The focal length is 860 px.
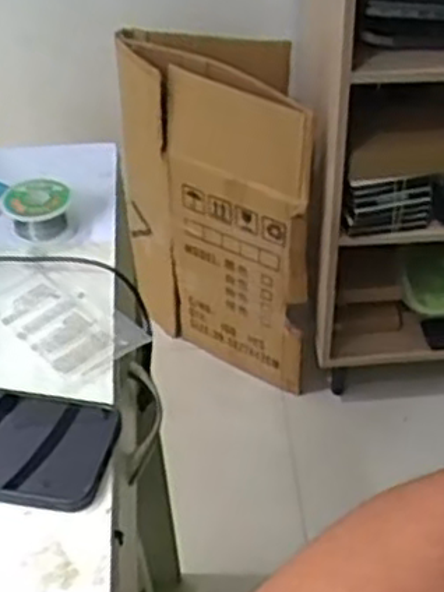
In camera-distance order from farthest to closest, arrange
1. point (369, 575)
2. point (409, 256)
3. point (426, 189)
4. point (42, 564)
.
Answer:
1. point (409, 256)
2. point (426, 189)
3. point (42, 564)
4. point (369, 575)

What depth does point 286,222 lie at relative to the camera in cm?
130.8

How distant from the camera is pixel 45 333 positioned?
1.999 feet

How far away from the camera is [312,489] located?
1.502 metres

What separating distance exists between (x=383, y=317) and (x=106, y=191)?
810 millimetres

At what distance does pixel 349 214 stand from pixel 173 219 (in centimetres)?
35.4

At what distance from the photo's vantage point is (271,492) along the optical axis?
148.2 cm

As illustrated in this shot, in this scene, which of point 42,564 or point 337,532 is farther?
point 42,564

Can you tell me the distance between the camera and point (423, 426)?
4.873 ft

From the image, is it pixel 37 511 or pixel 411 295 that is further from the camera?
pixel 411 295

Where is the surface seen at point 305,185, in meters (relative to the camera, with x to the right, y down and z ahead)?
(0.120, -0.159, 1.228)

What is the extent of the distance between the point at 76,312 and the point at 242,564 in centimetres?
89.1

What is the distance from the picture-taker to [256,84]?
127.1cm

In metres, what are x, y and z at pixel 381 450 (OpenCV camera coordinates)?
(0.285, 0.275, 1.495)

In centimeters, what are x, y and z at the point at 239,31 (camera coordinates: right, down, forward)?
(3.6, -49.4, 162.5)

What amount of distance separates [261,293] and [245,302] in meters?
0.042

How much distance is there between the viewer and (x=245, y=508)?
1.453m

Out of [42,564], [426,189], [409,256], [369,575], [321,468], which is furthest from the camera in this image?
[321,468]

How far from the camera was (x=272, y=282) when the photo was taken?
1.393 m

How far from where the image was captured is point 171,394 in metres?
1.508

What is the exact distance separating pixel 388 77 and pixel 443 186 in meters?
0.223

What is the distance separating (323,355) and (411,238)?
0.934 ft

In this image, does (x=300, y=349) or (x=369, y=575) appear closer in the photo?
(x=369, y=575)
